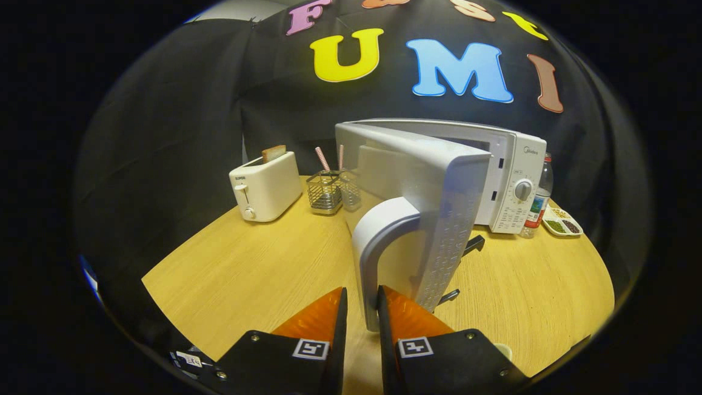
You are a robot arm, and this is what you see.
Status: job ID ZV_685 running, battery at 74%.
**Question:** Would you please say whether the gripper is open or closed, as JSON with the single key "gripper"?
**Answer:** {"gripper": "closed"}

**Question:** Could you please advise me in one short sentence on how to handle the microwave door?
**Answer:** Hold it by its handle and swing it gently on its hinge.

**Question:** Length of the straight line joining the white microwave at pixel [508, 179] and the round wooden table at pixel [260, 270]? A rough figure will do.
**Answer:** 500 mm.

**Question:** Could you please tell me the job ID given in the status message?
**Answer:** ZV_685

**Question:** What's the distance to the white microwave at pixel [508, 179] from the camera position? A rough figure will do.
**Answer:** 274 mm.

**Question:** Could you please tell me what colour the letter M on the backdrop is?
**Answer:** Light blue

